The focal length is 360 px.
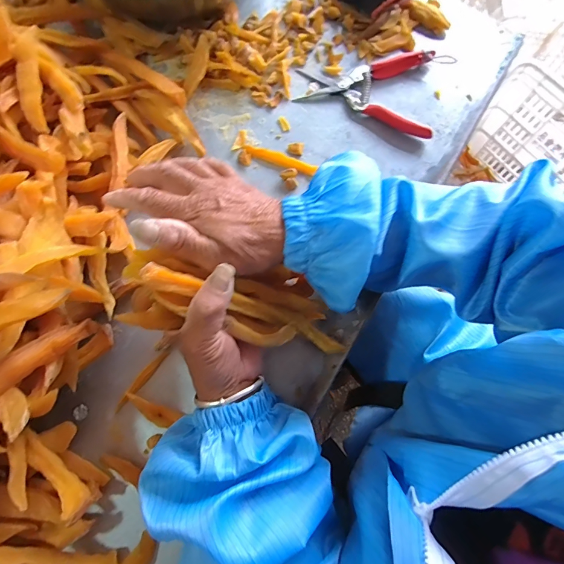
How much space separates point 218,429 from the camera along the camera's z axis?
28.6 cm

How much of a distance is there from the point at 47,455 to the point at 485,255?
15.52 inches

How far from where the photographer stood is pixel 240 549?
0.246 m

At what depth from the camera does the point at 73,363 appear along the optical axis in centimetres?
33.8

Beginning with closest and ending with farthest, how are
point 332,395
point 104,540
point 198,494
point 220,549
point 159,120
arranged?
point 220,549 < point 198,494 < point 104,540 < point 159,120 < point 332,395

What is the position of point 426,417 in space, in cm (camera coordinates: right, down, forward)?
(13.2, 12.3, 31.9)

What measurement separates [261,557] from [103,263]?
29.4cm

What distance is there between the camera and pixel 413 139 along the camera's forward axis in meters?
0.445

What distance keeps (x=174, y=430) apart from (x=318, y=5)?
1.841 ft

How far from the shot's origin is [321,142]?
1.458 feet

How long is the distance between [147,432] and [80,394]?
0.259 feet

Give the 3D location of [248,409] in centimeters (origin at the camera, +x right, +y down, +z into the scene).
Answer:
(-2.7, 10.5, 29.6)

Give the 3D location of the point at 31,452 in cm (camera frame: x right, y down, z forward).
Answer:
(-21.1, 14.4, 31.1)

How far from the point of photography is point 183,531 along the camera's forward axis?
251 mm

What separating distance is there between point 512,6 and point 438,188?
2.645ft

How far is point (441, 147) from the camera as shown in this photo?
0.441m

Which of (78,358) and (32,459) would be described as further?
(78,358)

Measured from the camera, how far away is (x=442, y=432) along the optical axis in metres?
0.299

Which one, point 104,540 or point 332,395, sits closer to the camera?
point 104,540

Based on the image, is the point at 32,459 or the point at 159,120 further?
the point at 159,120

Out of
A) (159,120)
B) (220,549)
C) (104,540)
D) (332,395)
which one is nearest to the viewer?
(220,549)

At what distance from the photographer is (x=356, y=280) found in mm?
273

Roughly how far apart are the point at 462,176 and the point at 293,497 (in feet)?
3.006
